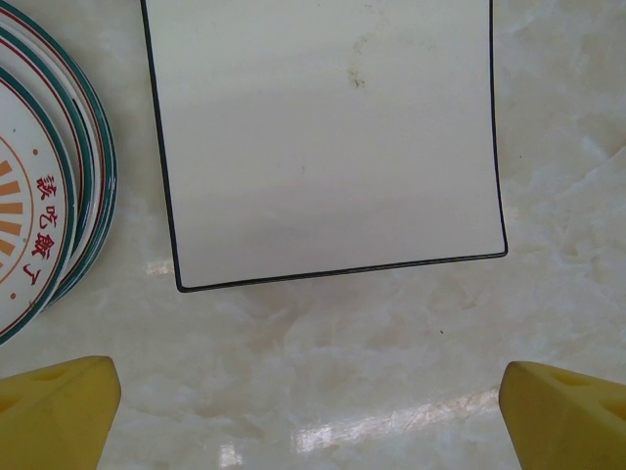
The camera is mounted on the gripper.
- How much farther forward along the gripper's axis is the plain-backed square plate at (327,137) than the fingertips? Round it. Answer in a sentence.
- Moving straight along its axis, the tool tip reaches the level of the plain-backed square plate at (327,137) after 19 cm.
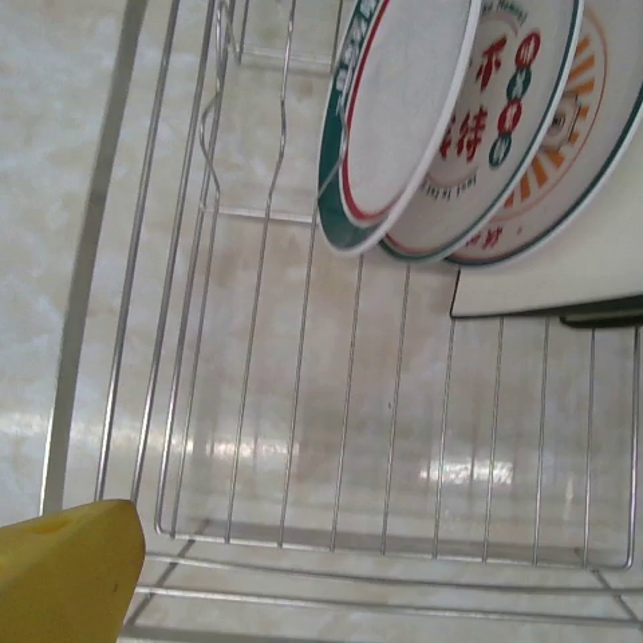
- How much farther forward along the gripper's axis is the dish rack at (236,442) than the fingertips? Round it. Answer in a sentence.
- Moving straight along its axis, the tool tip reaches the level of the dish rack at (236,442) after 19 cm.
